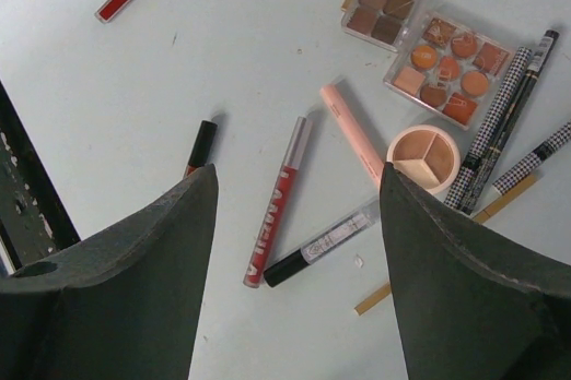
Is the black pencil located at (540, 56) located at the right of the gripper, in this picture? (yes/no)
yes
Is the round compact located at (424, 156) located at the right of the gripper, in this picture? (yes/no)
yes
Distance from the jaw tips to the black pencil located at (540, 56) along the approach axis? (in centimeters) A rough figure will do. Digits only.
16
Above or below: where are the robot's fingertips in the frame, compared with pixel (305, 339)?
above
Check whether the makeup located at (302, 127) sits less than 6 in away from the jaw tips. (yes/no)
no
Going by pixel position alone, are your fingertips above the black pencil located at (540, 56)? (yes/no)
no
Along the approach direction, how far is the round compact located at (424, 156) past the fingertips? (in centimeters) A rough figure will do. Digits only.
11
